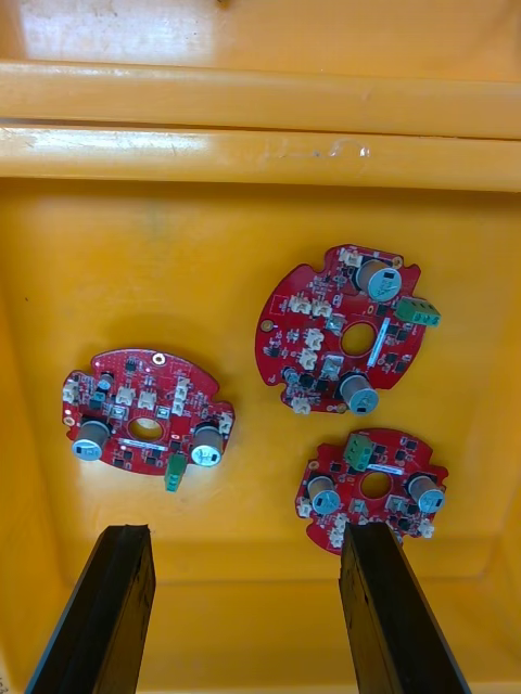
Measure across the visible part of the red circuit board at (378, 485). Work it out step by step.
Real span ~ 9.5 cm
Opposite edges: (295, 502), (447, 472)
Apparent span = sqrt((447 - 295)**2 + (502 - 472)**2) = 155 px
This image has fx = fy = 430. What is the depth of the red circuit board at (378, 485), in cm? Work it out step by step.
Depth = focal length * real span / apparent span = 430 * 9.5 / 155 = 26.4 cm
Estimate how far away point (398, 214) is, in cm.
20.2
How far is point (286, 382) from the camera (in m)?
0.223
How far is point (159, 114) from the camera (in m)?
0.127
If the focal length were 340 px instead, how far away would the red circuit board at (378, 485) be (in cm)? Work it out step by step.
Depth = focal length * real span / apparent span = 340 * 9.5 / 155 = 20.8 cm
